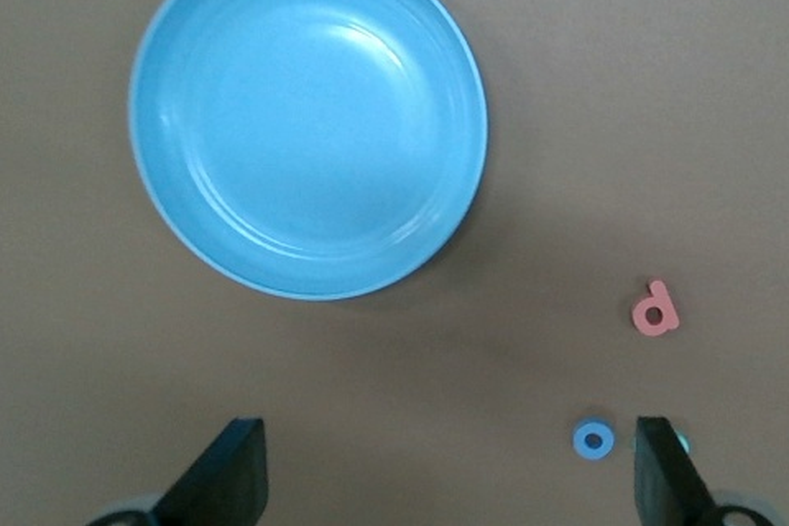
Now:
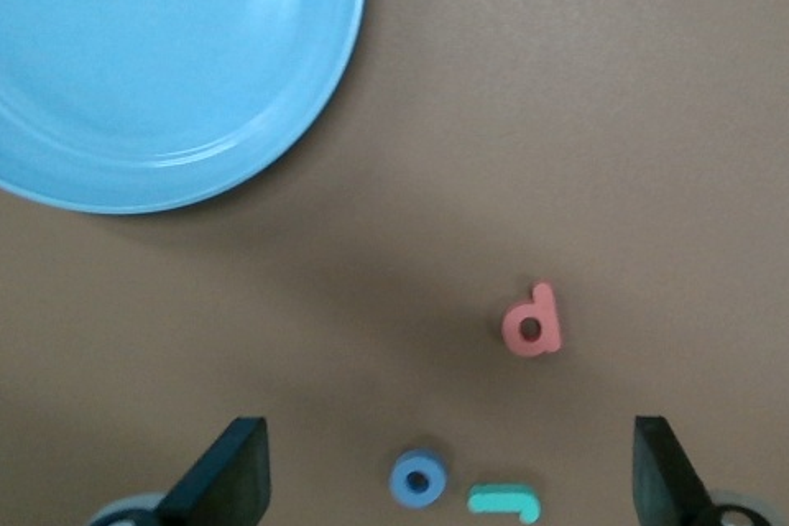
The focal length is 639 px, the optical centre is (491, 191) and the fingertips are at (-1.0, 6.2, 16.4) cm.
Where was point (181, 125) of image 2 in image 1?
[375, 223]
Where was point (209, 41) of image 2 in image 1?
[380, 164]
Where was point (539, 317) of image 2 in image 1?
[658, 306]
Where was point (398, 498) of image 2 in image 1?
[582, 454]
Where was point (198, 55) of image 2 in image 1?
[374, 173]
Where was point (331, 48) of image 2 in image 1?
[466, 146]
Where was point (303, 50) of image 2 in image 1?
[448, 153]
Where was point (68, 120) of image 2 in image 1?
[298, 236]
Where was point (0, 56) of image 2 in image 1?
[242, 201]
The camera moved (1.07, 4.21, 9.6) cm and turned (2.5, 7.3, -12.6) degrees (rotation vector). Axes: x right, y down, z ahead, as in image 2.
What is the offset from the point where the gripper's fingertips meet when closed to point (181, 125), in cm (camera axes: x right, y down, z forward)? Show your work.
Same point in image 1: (375, 223)
Lens distortion: small
Corrected for the turn = (375, 223) rotated by (-2.5, -7.3, 12.6) degrees = (281, 216)
Parallax in x = 281 - 181 = 100 px
Pixels from centre = 281 - 491 = -210 px
Depth = (focal length × move right - pixels from centre × move ahead) / parallax = (639 × 1.07 - (-210) × 9.6) / 100 = (683.73 - (-2016)) / 100 = 2699.73 / 100 = 27.0 cm
Right of the camera = (x - centre x) × depth / focal length = (181 - 491) × 27.0 / 639 = -13.1 cm
Down from the camera = (y - centre y) × depth / focal length = (125 - 191) × 27.0 / 639 = -2.8 cm
Offset = (right, down, depth) - fingertips = (-13.1, -2.8, 27.0) - (-1.0, 6.2, 16.4) = (-12.1, -9.0, 10.6) cm
Between the fingers? no
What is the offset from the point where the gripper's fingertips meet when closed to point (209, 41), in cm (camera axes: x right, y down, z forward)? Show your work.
Same point in image 1: (380, 164)
Lens distortion: small
Corrected for the turn = (380, 164) rotated by (-2.5, -7.3, 12.6) degrees = (301, 158)
Parallax in y = 158 - 41 = 117 px
Pixels from centre = 158 - 191 = -33 px
Depth = (focal length × move down - pixels from centre × move ahead) / parallax = (639 × 4.21 - (-33) × 9.6) / 117 = (2690.19 - (-316.8)) / 117 = 3006.99 / 117 = 25.7 cm
Right of the camera = (x - centre x) × depth / focal length = (209 - 491) × 25.7 / 639 = -11.3 cm
Down from the camera = (y - centre y) × depth / focal length = (41 - 191) × 25.7 / 639 = -6.0 cm
Offset = (right, down, depth) - fingertips = (-11.3, -6.0, 25.7) - (-1.0, 6.2, 16.4) = (-10.3, -12.2, 9.3) cm
Between the fingers? no
